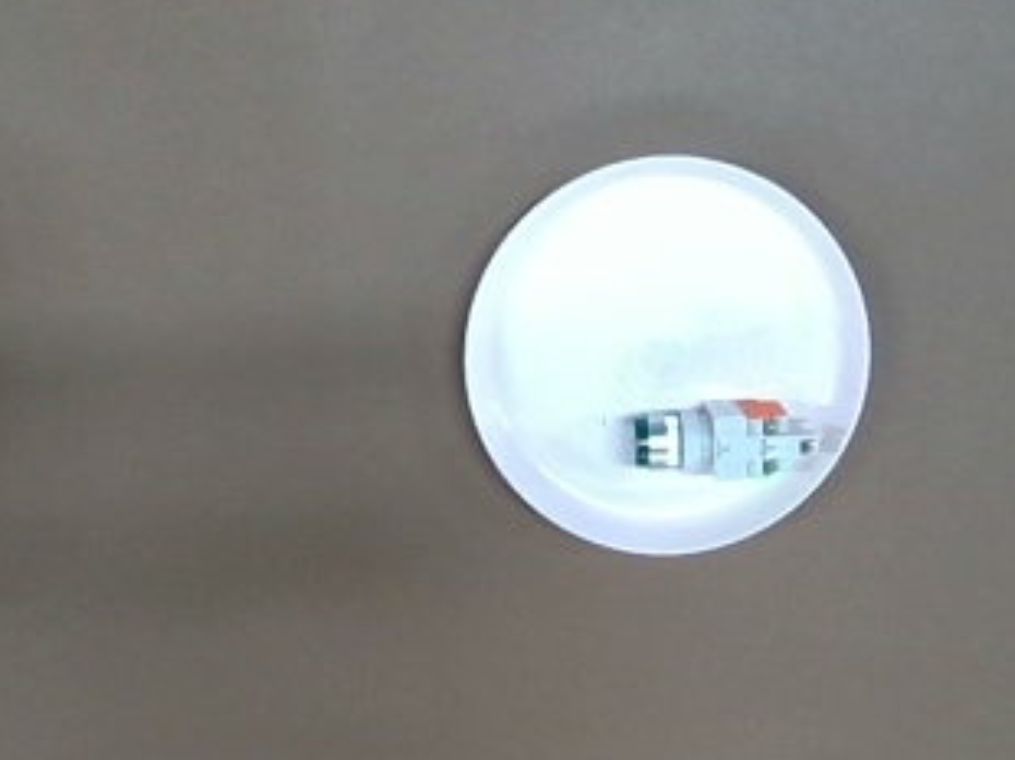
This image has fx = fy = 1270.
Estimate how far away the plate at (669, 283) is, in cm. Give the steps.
Actual size: about 18.3 cm
Edge pixels: (466, 353), (869, 353)
Apparent size = 869 - 466 = 403 px
Distance = focal length * actual size / apparent size = 1270 * 18.3 / 403 = 57.7 cm
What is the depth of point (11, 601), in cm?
63.0
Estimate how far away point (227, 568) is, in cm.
62.2
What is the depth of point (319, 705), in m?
0.632
